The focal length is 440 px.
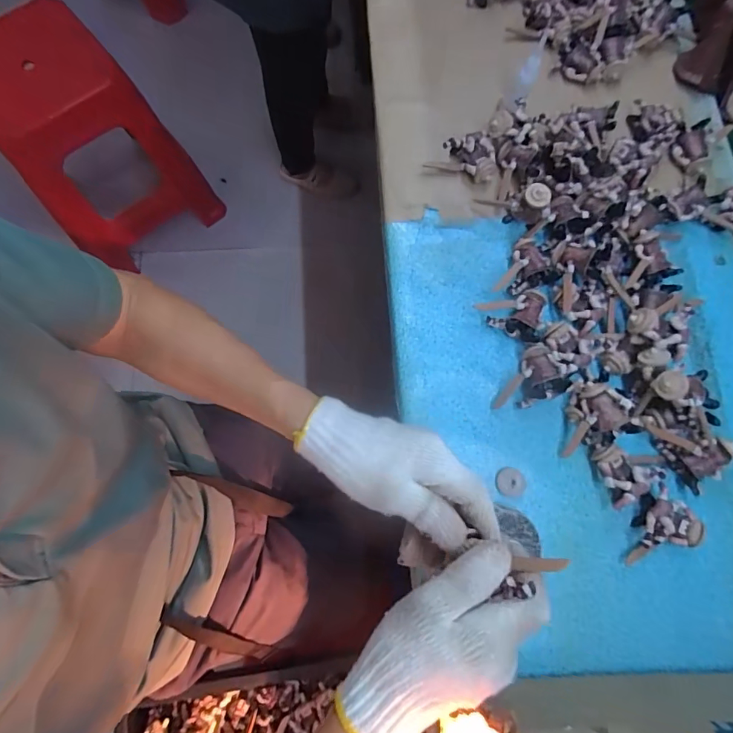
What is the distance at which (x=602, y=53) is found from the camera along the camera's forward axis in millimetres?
558

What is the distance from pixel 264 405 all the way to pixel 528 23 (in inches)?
23.97

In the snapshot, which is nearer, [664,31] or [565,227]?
[565,227]

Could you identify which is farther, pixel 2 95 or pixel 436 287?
pixel 2 95

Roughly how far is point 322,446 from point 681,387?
0.337 metres

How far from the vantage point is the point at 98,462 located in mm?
344

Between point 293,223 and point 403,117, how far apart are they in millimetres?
883

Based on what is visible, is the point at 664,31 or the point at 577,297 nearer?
the point at 577,297

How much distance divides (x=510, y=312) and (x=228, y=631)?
483 millimetres

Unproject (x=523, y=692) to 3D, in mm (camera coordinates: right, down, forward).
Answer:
(131, 273, 365)

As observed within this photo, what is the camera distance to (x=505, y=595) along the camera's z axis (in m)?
0.285

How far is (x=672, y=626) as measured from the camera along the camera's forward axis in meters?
0.419

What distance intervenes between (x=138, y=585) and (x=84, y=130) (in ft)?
3.113

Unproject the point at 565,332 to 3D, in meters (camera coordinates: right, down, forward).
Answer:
(0.210, -0.036, 0.463)

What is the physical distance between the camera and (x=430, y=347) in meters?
0.485

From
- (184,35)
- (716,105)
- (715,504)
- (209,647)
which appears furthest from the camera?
(184,35)

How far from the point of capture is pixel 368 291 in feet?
4.559

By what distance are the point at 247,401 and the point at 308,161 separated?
110.1 centimetres

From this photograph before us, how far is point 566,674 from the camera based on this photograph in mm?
405

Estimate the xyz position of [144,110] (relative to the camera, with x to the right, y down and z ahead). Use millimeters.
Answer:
(-477, -549, 937)

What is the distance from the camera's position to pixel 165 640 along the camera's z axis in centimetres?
46.0

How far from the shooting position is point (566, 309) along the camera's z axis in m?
0.477

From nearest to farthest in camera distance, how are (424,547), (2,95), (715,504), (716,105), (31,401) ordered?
(31,401) < (424,547) < (715,504) < (716,105) < (2,95)
